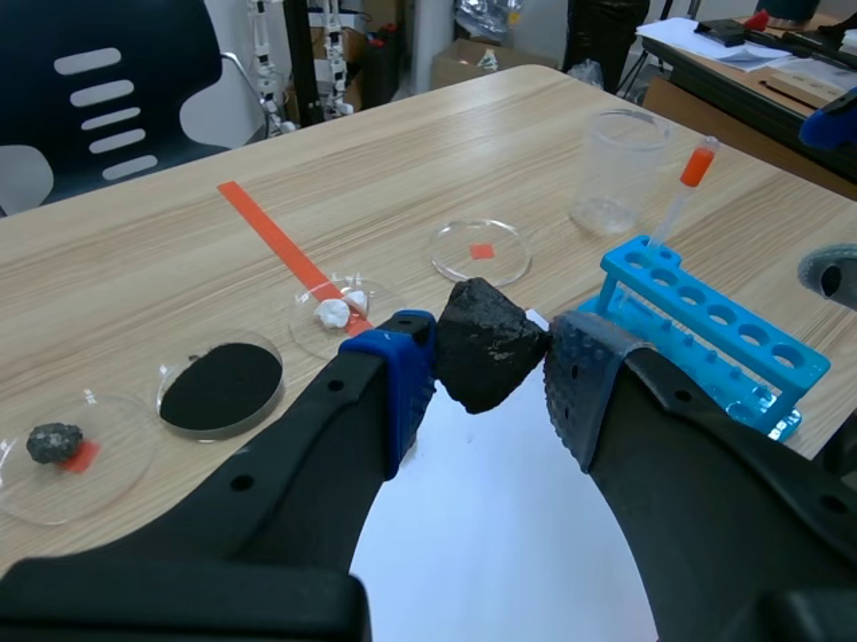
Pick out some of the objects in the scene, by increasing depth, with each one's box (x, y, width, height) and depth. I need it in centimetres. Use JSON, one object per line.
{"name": "white paper sheet", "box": [352, 366, 305, 276], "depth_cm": 30.3}
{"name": "blue test tube rack", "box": [580, 235, 250, 206], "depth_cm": 30.9}
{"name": "clear glass dish", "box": [0, 391, 157, 133], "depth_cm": 33.6}
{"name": "dish of black powder", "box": [159, 342, 124, 89], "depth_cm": 35.9}
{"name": "clear glass dish", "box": [154, 330, 131, 113], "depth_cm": 38.0}
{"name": "white rock", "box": [313, 298, 38, 31], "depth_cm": 40.0}
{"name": "clear glass dish", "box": [289, 274, 115, 86], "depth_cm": 40.6}
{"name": "white rock", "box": [344, 290, 24, 26], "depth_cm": 41.3}
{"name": "clear plastic cup", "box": [569, 108, 102, 126], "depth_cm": 44.4}
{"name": "orange tape strip", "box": [218, 182, 154, 154], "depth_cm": 47.6}
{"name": "clear glass dish", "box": [430, 219, 102, 67], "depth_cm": 48.0}
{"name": "black chair", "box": [0, 0, 226, 203], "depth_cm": 93.3}
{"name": "white paper sheet", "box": [637, 17, 153, 54], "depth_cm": 100.4}
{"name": "cardboard box", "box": [311, 27, 55, 36], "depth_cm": 228.5}
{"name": "cardboard box", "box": [431, 39, 126, 51], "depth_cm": 243.1}

